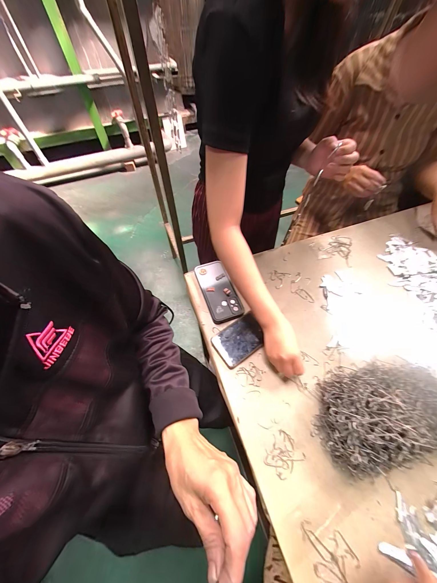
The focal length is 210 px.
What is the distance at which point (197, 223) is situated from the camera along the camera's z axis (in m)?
0.62

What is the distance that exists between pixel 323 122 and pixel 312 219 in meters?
0.32

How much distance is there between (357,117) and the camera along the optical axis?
0.64 m

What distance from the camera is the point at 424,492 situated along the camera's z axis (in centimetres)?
33.8

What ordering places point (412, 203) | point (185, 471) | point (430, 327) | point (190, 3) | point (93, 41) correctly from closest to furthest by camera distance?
point (185, 471) → point (430, 327) → point (412, 203) → point (190, 3) → point (93, 41)

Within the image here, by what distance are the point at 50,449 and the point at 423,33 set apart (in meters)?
1.07

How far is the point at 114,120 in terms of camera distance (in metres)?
1.85

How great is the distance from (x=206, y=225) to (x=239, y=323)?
304 millimetres

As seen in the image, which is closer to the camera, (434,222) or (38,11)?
(434,222)

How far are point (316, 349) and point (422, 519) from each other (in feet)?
0.92

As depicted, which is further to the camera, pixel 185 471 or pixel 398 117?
pixel 398 117

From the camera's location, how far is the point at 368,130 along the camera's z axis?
2.173 feet

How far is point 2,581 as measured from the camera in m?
0.16

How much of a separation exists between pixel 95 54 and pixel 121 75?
0.724 feet

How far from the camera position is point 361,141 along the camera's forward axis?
26.72 inches

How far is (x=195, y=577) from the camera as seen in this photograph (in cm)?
79.9

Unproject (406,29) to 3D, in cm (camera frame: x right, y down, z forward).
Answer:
(49.0, -68.0, 54.4)

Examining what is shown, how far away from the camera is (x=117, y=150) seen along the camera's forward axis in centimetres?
200.9

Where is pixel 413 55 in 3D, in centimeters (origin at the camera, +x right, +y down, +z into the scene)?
(51.8, -62.6, 55.6)

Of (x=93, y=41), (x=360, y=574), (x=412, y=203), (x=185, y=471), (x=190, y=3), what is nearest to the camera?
(x=185, y=471)

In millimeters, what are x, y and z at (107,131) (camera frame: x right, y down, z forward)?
(-1023, -1475, 1933)

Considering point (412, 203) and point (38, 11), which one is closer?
point (412, 203)

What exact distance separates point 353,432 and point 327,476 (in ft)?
0.33
